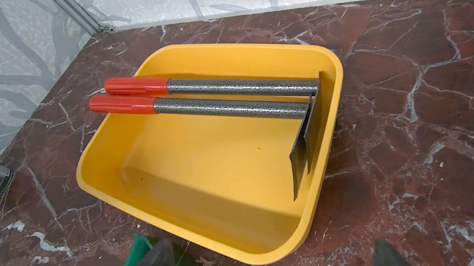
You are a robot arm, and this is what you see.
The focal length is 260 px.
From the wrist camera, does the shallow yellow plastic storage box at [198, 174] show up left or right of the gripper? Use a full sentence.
Aligning the TCP with the shallow yellow plastic storage box requires a shift to the left.
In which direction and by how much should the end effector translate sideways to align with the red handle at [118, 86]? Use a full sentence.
The TCP must translate sideways to align with the red handle at [118, 86], by 0.241 metres to the left.
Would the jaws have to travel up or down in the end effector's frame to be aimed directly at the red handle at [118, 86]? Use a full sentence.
In gripper coordinates, pointing straight at the red handle at [118, 86] requires the gripper to move down.
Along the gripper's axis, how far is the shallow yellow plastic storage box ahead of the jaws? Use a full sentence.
The remaining forward travel before the fingers are even with the shallow yellow plastic storage box is 0.235 metres.
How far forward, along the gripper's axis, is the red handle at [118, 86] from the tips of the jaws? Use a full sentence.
Only counting the approach direction, the red handle at [118, 86] is forward of the fingertip plane by 0.310 metres.
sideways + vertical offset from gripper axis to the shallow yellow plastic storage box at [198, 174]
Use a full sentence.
To line the gripper up with the shallow yellow plastic storage box at [198, 174] in its own frame, it should move 0.109 metres to the left and 0.170 metres down.
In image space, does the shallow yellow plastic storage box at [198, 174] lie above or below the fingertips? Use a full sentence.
In the photo, the shallow yellow plastic storage box at [198, 174] is above the fingertips.
